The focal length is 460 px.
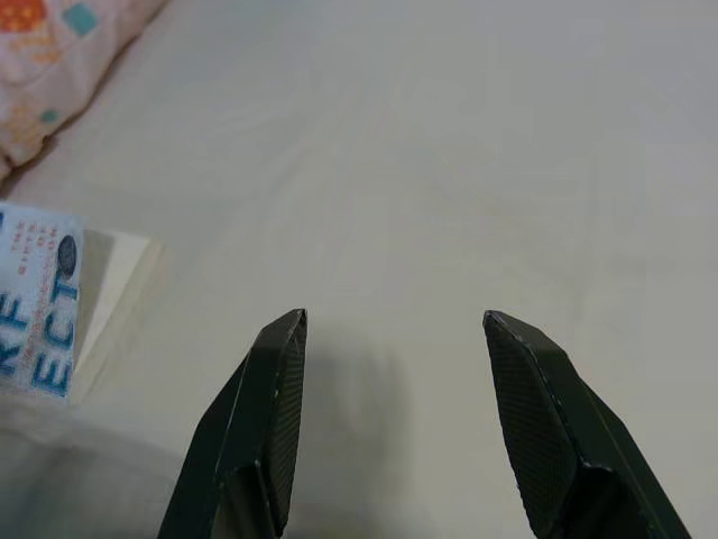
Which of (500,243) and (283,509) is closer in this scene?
(283,509)

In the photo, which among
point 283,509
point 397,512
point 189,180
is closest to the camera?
point 283,509

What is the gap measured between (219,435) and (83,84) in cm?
60.6

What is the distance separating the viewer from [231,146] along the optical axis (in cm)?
46.9

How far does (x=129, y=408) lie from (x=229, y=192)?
205 millimetres

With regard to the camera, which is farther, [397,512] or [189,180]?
[189,180]

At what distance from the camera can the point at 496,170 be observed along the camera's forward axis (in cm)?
41.1

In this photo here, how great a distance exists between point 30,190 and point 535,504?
0.566 meters

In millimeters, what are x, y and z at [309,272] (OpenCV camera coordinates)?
(-42, 5, 378)

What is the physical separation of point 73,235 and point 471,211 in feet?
1.048

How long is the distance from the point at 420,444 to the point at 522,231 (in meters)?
0.188

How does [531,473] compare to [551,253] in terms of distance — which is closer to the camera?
[531,473]

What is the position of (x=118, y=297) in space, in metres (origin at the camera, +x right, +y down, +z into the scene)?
(-0.206, 0.026, 0.388)

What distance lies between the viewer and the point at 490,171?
41.2cm

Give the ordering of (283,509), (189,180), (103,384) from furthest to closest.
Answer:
(189,180) > (103,384) > (283,509)

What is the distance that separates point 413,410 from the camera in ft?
1.032

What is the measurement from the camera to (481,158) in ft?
1.378

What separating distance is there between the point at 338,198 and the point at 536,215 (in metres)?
0.172

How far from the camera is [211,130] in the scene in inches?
19.13

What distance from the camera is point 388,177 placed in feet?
1.373

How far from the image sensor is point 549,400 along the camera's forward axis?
7.7 cm

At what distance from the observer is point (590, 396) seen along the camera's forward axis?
0.077 m

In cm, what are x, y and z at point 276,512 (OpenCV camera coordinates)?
(-1.4, 4.0, 7.5)
